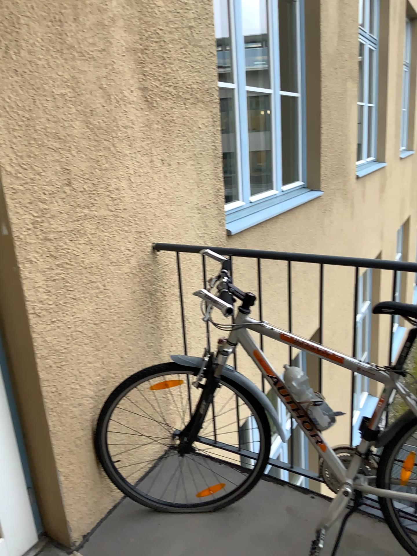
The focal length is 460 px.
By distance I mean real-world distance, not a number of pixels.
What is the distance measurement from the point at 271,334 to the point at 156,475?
966mm

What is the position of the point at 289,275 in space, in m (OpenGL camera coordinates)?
(0.46, -0.02, -2.59)

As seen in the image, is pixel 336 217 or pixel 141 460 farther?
pixel 336 217

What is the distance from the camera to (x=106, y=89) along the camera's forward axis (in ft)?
5.66

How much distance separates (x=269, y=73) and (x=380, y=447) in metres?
2.74

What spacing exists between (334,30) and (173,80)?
2882 millimetres

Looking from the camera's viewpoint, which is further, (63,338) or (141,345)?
(141,345)

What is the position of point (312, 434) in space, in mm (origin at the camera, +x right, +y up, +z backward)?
(390, -602, -1711)

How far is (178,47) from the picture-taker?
2111mm

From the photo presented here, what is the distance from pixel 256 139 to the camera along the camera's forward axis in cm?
336

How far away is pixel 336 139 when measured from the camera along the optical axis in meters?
4.64

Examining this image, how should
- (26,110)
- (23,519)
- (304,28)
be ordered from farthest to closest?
(304,28) > (23,519) > (26,110)

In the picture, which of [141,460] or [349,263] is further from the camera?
[141,460]

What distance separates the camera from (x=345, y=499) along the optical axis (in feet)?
5.94

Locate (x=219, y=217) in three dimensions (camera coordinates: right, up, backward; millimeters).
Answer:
(66, 307, -2588)

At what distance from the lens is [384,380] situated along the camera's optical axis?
5.10ft

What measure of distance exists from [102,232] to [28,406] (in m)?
0.69

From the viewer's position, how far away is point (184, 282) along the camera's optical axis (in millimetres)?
2418

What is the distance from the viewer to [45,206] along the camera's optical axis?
60.1 inches

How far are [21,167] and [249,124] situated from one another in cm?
216

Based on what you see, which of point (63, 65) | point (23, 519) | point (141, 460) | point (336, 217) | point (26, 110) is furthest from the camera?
point (336, 217)

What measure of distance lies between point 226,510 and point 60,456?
71 cm

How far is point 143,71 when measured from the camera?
1.91 metres
